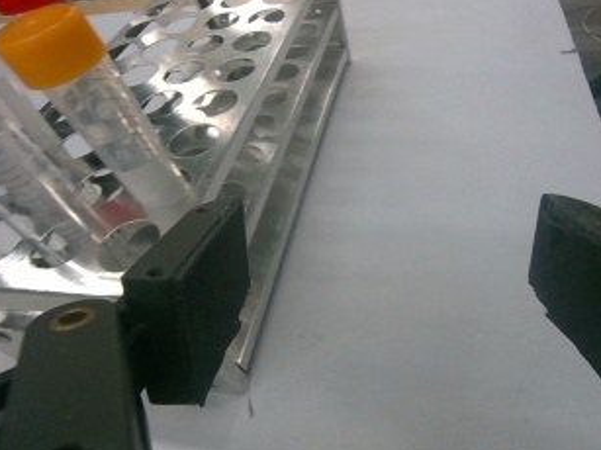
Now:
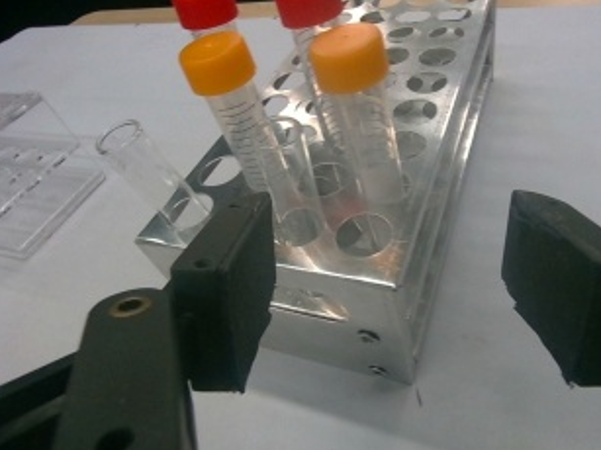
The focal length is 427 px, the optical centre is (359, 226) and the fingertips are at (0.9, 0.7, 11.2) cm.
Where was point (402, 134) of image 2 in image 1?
[196, 127]
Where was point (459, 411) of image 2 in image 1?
[291, 416]
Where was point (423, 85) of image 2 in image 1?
[233, 72]
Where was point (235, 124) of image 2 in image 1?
out of view
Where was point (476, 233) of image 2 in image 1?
[320, 224]
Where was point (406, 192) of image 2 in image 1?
[188, 191]
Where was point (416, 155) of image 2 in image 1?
[207, 148]
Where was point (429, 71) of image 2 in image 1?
[240, 57]
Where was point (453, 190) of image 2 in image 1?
[288, 182]
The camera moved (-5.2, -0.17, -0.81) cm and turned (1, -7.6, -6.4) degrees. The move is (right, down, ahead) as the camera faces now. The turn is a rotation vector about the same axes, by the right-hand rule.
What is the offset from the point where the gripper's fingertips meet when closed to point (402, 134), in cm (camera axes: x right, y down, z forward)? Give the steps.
Match in image 1: (196, 127)
Lens distortion: small
With the camera's turn undone = (196, 127) rotated by (-1, 7.6, 6.4) degrees = (269, 125)
Parallax in x = 269 − 402 = -133 px
Pixels from centre = 269 − 359 = -90 px
Depth = (focal length × move right − pixels from centre × move ahead) ÷ parallax = (427 × (-5.2) − (-90) × (-0.81)) ÷ (-133) = (-2220.4 − 72.9) ÷ (-133) = -2293.3 ÷ (-133) = 17.2 cm
Right of the camera = (x − centre x) × depth ÷ focal length = (402 − 359) × 17.2 ÷ 427 = 1.7 cm
Down from the camera = (y − centre y) × depth ÷ focal length = (134 − 226) × 17.2 ÷ 427 = -3.7 cm
Offset = (right, down, depth) − fingertips = (1.7, -3.7, 17.2) − (0.9, 0.7, 11.2) = (0.8, -4.4, 6.0) cm
Between the fingers? no
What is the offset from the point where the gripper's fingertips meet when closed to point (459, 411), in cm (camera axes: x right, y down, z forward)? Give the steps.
Match in image 1: (291, 416)
Lens distortion: small
With the camera's turn undone = (291, 416) rotated by (-1, 7.6, 6.4) degrees = (327, 416)
Parallax in x = 327 − 459 = -132 px
Pixels from centre = 327 − 359 = -32 px
Depth = (focal length × move right − pixels from centre × move ahead) ÷ parallax = (427 × (-5.2) − (-32) × (-0.81)) ÷ (-132) = (-2220.4 − 25.92) ÷ (-132) = -2246.32 ÷ (-132) = 17.0 cm
Right of the camera = (x − centre x) × depth ÷ focal length = (459 − 359) × 17.0 ÷ 427 = 4.0 cm
Down from the camera = (y − centre y) × depth ÷ focal length = (411 − 226) × 17.0 ÷ 427 = 7.4 cm
Offset = (right, down, depth) − fingertips = (4.0, 7.4, 17.0) − (0.9, 0.7, 11.2) = (3.1, 6.7, 5.8) cm
Between the fingers? no
